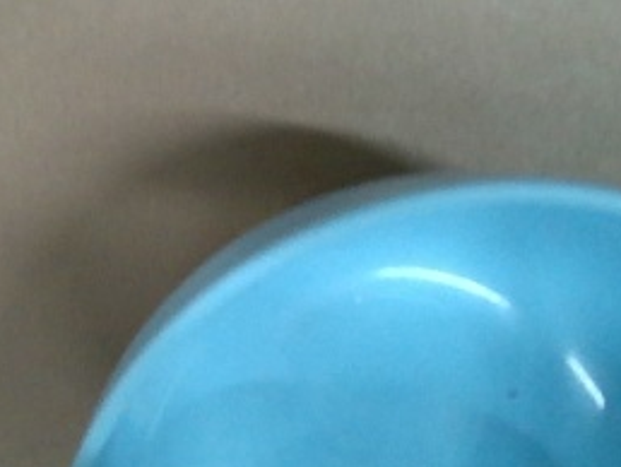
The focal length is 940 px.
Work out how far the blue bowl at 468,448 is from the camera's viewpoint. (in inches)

7.8 in.

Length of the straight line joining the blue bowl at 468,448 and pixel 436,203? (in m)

0.070 m.

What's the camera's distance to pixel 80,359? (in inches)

7.3 in.

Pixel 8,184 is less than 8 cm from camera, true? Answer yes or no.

No.

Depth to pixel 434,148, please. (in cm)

18.6 cm.

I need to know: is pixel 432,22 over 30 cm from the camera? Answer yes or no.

No.

